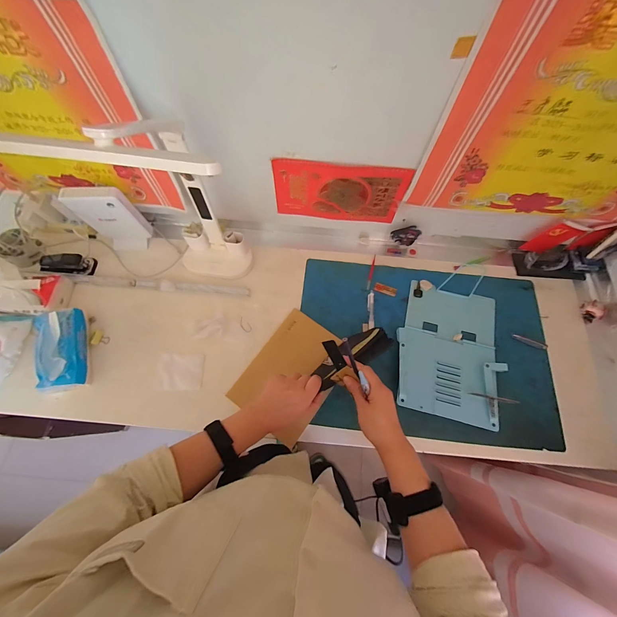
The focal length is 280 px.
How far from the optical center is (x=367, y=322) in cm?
64.5

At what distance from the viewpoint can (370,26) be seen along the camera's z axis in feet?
1.160

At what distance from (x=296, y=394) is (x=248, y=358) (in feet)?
0.667

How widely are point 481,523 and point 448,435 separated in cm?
69.7

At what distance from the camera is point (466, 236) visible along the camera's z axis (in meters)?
0.687

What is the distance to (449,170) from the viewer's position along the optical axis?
0.513 metres

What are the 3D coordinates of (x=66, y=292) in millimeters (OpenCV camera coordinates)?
(-556, -36, 640)

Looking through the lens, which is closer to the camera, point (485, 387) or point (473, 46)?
point (473, 46)

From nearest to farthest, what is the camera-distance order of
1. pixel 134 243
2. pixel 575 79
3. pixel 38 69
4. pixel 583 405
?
pixel 575 79 → pixel 38 69 → pixel 583 405 → pixel 134 243

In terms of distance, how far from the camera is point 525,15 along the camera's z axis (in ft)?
1.053

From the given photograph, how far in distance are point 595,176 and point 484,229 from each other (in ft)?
0.629

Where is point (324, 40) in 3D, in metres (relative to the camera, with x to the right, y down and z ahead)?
(0.021, -0.362, 0.375)

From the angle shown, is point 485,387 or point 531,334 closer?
point 485,387

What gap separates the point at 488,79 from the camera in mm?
380

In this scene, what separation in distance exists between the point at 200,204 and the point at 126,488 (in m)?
0.488

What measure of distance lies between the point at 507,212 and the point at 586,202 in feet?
0.418

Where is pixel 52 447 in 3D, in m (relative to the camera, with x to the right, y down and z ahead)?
(-1.205, 0.656, 1.311)

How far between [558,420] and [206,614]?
71.1 cm

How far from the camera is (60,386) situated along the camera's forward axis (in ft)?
1.806

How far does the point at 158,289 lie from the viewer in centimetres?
65.5

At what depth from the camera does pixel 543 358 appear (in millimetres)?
621

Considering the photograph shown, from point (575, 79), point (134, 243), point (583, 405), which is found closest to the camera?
point (575, 79)

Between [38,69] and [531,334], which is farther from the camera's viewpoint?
[531,334]
